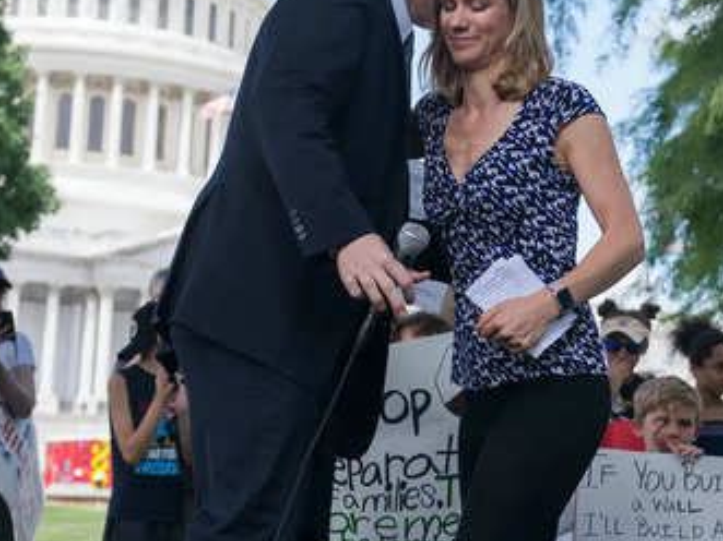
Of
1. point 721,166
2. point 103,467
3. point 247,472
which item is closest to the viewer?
point 247,472

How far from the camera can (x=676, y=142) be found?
11.9 metres

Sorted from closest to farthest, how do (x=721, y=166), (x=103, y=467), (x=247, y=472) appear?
(x=247, y=472) < (x=721, y=166) < (x=103, y=467)

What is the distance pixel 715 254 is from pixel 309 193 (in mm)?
9369

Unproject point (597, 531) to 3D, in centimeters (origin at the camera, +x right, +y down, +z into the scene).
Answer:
(74, 82, 478)

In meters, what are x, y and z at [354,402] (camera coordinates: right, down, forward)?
(-0.01, 0.29, 3.39)

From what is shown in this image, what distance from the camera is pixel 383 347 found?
343 cm

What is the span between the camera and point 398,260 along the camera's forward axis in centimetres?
322

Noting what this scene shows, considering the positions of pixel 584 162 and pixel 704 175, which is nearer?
pixel 584 162

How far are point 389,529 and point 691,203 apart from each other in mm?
7702

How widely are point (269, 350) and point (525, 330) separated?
0.53 meters

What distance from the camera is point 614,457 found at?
4.84 meters

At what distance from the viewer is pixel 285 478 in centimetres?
317

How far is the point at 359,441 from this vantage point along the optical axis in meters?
3.43

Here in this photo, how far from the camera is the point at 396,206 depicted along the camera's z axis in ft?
11.1

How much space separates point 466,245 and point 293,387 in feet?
1.64

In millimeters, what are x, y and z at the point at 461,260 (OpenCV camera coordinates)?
(219, -21, 3360)

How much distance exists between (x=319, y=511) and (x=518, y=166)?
0.86 metres

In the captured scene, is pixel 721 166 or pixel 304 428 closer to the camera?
pixel 304 428

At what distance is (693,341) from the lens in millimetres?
6775

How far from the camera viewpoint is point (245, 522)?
3130 millimetres

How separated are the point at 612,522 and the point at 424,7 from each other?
6.49 feet

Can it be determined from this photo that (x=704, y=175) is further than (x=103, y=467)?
No
